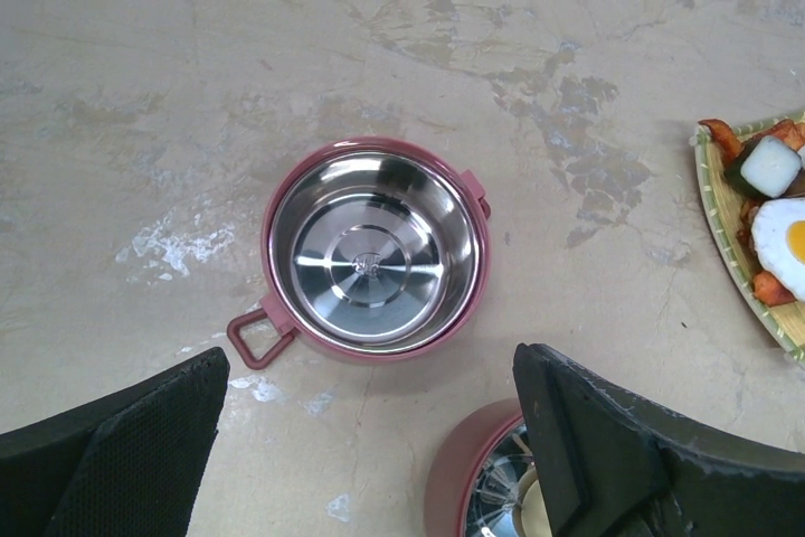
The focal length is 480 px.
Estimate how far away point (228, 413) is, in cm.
31.8
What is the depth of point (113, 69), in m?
0.360
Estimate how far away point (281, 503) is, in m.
0.311
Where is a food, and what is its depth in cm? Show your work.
Pixel: (761, 172)
Edge pixels: (744, 150), (786, 190)
Size in the image = √((786 − 744)² + (190 − 150)²) = 58 px
Actual size ≈ 4.8 cm
Distance = focal length × actual size ÷ size in the image = 480 × 4.8 ÷ 58 = 39.7 cm
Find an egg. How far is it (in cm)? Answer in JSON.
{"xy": [804, 254], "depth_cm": 38.7}
